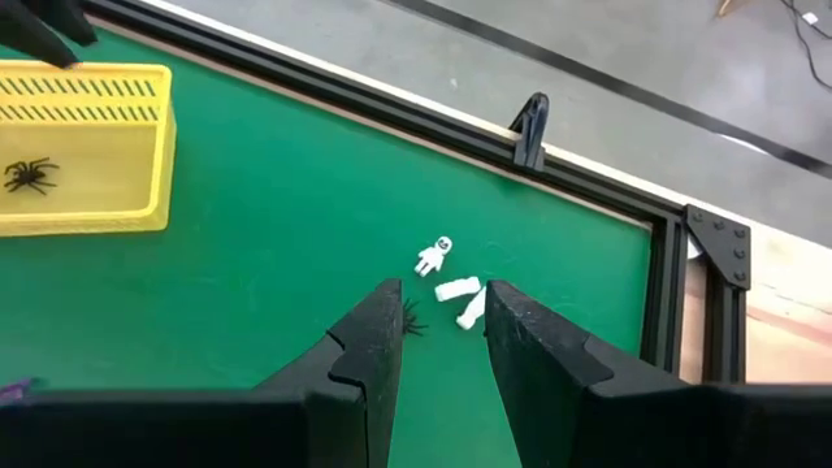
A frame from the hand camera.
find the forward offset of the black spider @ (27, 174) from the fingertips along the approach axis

~200 mm

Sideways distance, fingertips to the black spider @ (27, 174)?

Left 289 mm

